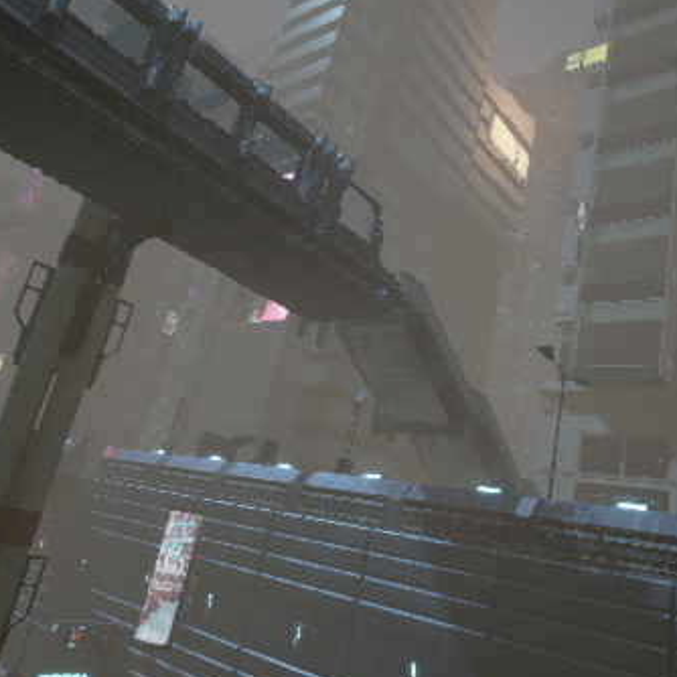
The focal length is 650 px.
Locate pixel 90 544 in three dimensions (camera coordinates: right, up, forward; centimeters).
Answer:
(-1470, -1241, 4043)

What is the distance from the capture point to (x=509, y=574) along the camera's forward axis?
22101mm

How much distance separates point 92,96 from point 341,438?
39.6 m

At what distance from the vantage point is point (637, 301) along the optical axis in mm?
40277

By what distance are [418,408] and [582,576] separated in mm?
12020

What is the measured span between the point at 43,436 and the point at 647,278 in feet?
116

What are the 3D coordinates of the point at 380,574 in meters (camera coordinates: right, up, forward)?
(1.76, -9.43, 25.68)

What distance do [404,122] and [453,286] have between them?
17893mm

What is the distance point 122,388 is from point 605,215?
4787cm

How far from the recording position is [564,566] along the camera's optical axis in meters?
20.9

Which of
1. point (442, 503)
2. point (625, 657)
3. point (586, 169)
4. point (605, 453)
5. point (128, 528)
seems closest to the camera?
point (625, 657)

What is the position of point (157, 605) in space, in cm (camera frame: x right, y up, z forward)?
(-918, -1378, 3431)

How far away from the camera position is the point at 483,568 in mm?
22836

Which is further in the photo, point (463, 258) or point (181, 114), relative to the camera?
point (463, 258)

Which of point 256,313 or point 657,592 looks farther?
point 256,313

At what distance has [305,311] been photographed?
1113 inches

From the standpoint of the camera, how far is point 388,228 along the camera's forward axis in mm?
58987

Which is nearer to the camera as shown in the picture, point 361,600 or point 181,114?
point 181,114

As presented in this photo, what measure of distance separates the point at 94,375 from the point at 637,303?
3266cm

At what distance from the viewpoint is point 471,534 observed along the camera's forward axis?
79.9ft

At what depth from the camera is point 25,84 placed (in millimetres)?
16788

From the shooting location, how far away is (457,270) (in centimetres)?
6949

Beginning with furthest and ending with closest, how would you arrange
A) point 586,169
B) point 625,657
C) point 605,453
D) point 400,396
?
point 586,169 > point 605,453 > point 400,396 > point 625,657
